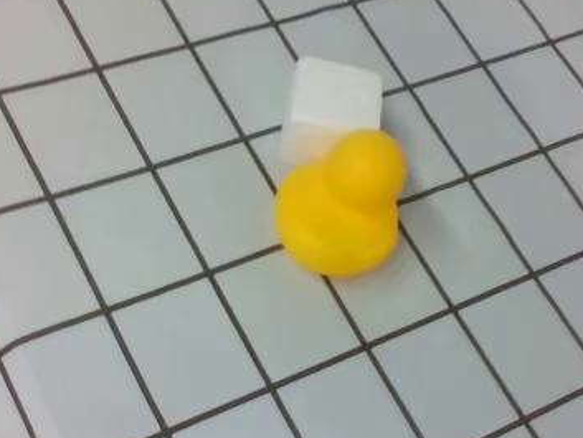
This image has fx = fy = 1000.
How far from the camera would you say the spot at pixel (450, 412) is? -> about 34.4 centimeters
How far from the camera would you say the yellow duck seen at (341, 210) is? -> about 34.9 centimeters
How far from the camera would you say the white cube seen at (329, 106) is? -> about 36.8 centimeters
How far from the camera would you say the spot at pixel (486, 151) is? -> about 41.2 centimeters
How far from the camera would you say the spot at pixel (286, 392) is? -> about 33.3 centimeters
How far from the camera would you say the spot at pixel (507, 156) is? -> about 41.3 centimeters
